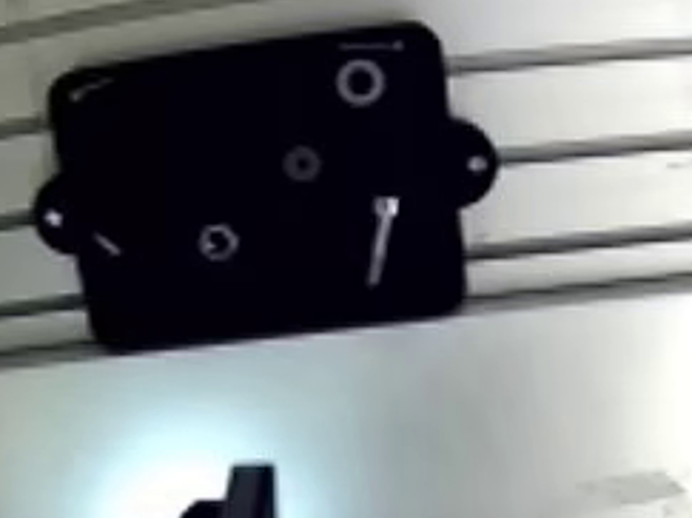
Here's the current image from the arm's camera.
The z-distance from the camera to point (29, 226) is 575mm.
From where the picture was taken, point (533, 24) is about 543mm away.
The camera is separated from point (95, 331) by 576mm.
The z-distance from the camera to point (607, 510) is 605mm.
